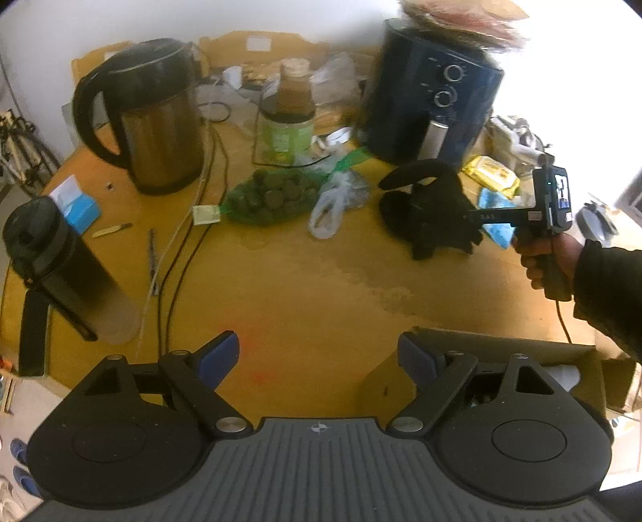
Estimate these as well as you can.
Question: What's farther from the viewpoint: the spot at [346, 493] or the spot at [478, 107]?
Answer: Comparing how far the spot at [346, 493] and the spot at [478, 107] are from the camera, the farther is the spot at [478, 107].

Question: The spot at [160, 317] or the spot at [267, 143]: which one is farther away from the camera?
Answer: In terms of distance to the camera, between the spot at [160, 317] and the spot at [267, 143] the larger belongs to the spot at [267, 143].

Question: How much farther into the scene does the spot at [340, 153] lie than the spot at [191, 395]?
Answer: Subtracting the depth of the spot at [191, 395] from that of the spot at [340, 153] gives 490 millimetres.

